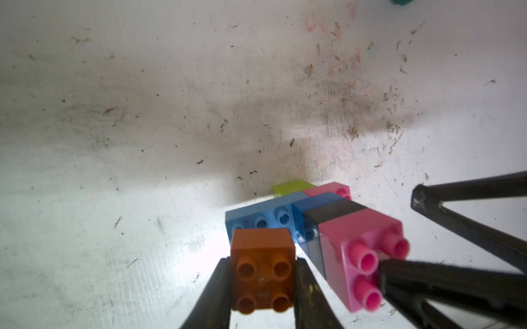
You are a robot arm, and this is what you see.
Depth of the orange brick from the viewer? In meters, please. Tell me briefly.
Looks like 0.086 m.
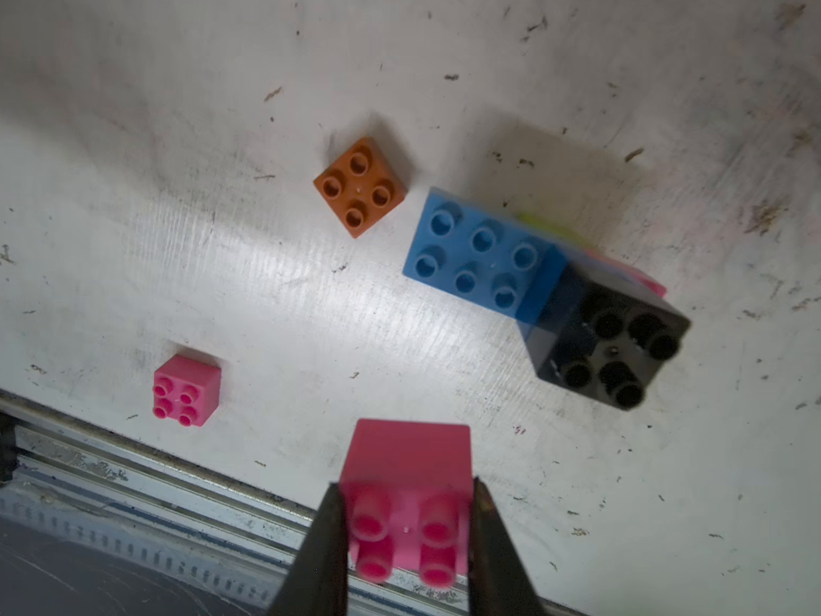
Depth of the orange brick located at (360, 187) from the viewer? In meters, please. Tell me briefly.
Looks like 0.168 m.
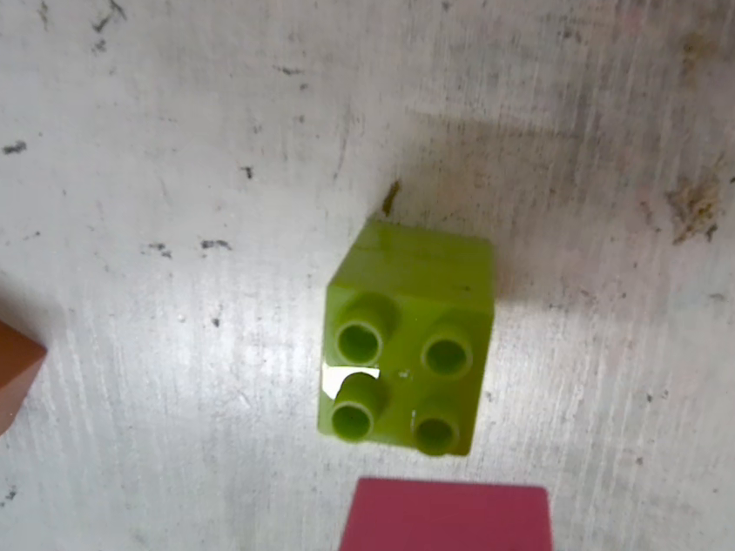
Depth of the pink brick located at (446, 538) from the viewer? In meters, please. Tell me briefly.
Looks like 0.092 m.
